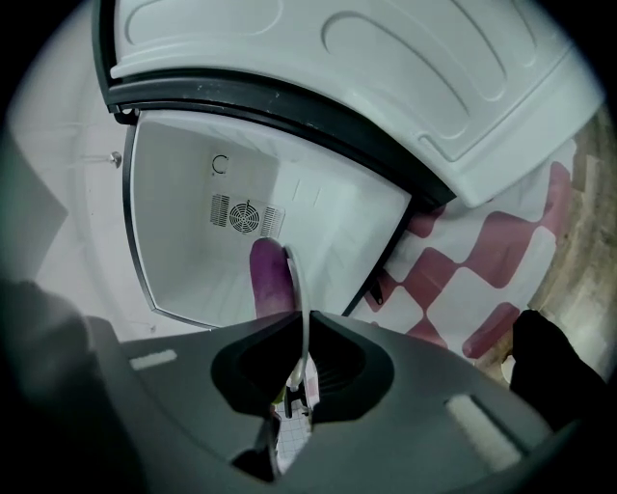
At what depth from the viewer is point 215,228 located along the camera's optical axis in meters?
0.381

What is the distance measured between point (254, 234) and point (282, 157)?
0.742 ft

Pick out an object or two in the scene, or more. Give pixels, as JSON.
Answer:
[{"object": "eggplant", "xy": [268, 276]}, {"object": "plate", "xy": [299, 299]}]

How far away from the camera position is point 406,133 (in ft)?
0.219

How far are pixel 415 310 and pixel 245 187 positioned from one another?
45.1 centimetres

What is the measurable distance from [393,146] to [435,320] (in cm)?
23.3

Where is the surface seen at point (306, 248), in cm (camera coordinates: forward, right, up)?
(46.0, -1.2, -1.3)

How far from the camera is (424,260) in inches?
8.03

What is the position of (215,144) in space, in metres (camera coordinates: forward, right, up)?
(0.267, -0.222, 0.236)

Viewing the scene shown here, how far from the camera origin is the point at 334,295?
348mm

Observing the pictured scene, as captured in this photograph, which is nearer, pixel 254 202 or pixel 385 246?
pixel 385 246

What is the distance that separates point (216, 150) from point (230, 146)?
0.041m

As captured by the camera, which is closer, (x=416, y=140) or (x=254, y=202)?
(x=416, y=140)

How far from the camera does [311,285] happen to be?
1.575 feet

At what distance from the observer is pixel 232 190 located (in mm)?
343

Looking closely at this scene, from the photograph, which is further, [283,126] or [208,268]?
[208,268]

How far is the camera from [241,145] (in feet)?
0.898

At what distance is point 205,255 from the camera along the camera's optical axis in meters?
0.410
